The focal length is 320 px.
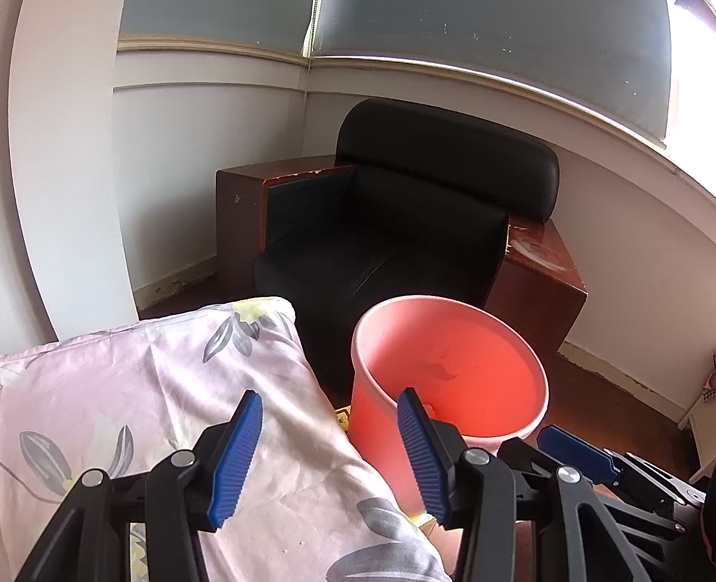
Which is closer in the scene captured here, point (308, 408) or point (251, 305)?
point (308, 408)

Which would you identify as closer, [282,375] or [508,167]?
[282,375]

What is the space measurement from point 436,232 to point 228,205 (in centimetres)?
62.5

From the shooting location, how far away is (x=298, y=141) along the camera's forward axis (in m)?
1.478

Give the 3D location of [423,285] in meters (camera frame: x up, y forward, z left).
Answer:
(0.014, 0.777, -0.159)

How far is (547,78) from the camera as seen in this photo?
839 mm

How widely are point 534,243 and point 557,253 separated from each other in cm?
6.4

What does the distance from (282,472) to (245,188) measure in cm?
68.6

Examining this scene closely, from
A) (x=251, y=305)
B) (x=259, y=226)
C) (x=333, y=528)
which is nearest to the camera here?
(x=333, y=528)

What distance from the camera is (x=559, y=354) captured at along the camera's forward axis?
1.237m

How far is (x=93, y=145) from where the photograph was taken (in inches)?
20.00

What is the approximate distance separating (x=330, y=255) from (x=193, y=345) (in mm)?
555

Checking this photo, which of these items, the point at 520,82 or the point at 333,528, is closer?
the point at 333,528

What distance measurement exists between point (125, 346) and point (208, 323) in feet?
0.325

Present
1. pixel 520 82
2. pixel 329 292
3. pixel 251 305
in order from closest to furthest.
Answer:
1. pixel 251 305
2. pixel 329 292
3. pixel 520 82

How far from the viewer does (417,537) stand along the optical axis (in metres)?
0.183

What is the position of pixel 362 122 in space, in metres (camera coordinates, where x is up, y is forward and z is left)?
(0.626, 1.088, -0.028)

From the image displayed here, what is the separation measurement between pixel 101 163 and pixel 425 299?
776 millimetres

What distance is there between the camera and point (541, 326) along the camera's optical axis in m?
0.535

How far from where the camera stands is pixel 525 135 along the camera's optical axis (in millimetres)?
940

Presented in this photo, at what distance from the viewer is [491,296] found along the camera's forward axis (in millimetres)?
563

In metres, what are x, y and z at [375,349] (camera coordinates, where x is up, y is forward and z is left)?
(-0.072, 0.394, -0.022)

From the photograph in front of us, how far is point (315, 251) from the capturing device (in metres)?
0.839
